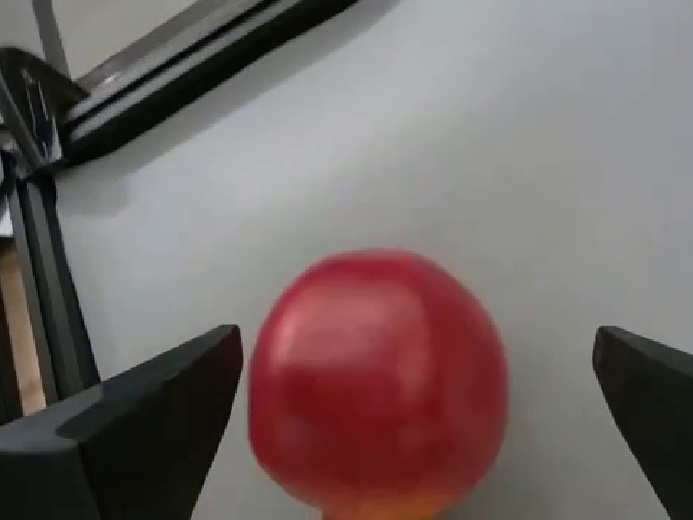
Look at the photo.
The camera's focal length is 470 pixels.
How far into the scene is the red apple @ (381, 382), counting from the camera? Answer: 11.3 centimeters.
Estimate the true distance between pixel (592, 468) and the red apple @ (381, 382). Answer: It's about 9.3 centimeters.
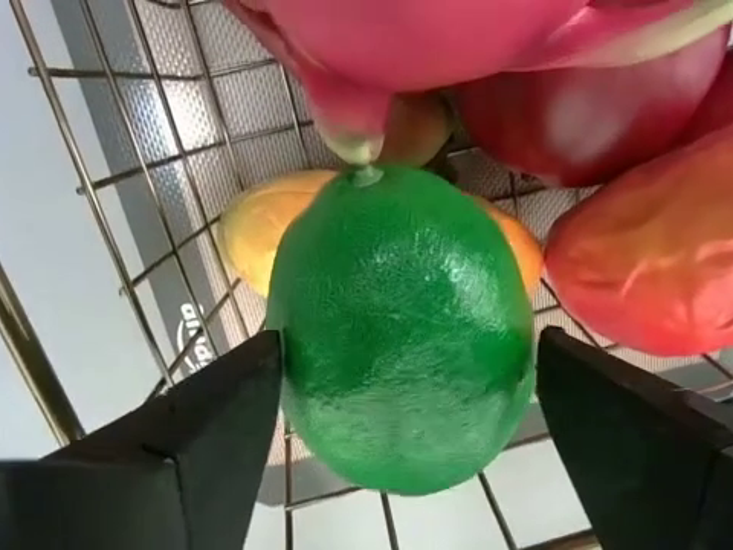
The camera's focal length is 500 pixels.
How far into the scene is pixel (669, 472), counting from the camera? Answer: 6.5 centimeters.
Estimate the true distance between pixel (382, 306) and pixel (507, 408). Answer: It's about 3.5 centimeters.
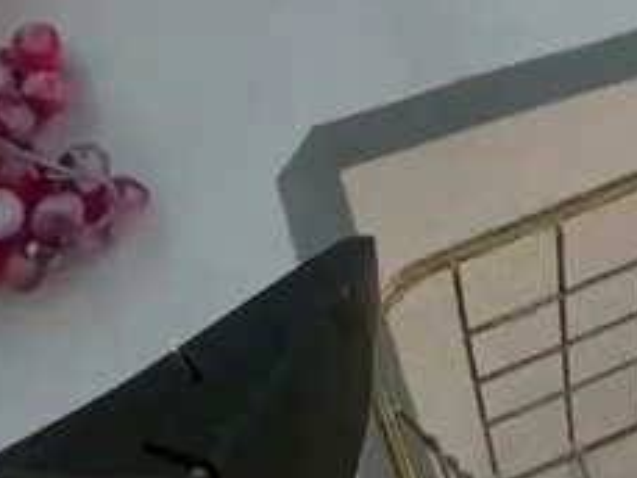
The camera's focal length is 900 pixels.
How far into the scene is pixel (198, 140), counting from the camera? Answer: 39.4 centimeters.
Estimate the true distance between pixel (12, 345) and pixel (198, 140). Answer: It's about 10.3 centimeters.
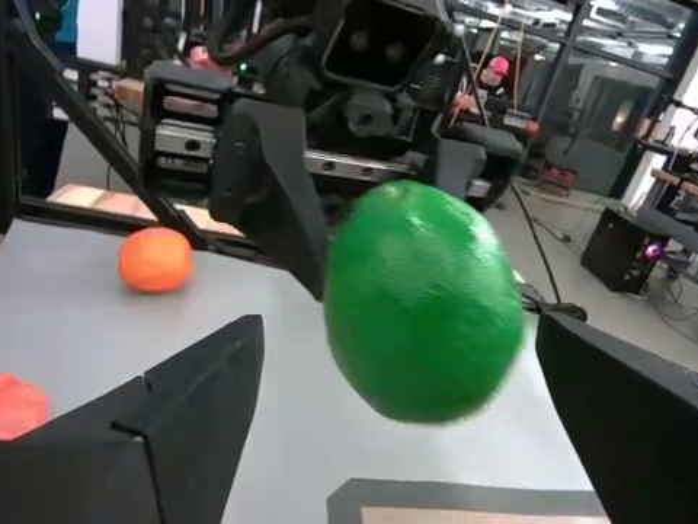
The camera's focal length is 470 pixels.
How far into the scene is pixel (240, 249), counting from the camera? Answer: 63.3 centimeters.
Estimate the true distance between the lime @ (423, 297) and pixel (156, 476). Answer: It's about 6.9 centimeters.
